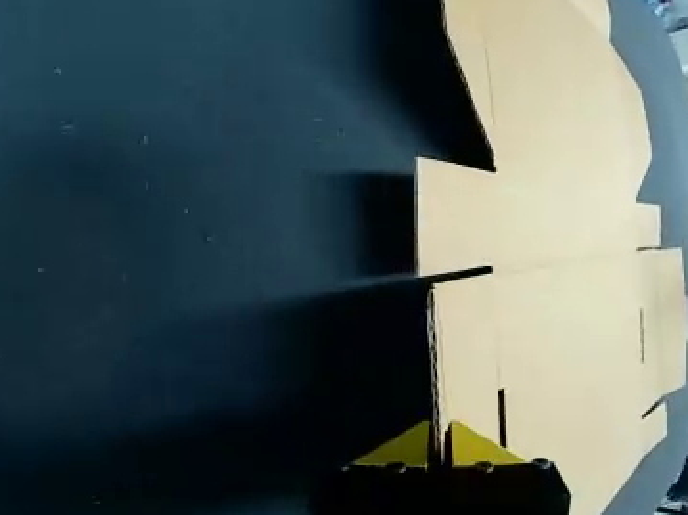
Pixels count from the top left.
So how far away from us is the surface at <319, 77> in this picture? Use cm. 13.3 centimeters
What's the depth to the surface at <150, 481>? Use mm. 92 millimeters
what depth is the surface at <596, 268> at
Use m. 0.186 meters
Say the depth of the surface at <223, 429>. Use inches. 4.1 inches
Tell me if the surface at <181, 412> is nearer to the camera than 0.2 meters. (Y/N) Y
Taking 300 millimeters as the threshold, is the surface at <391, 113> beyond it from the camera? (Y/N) N
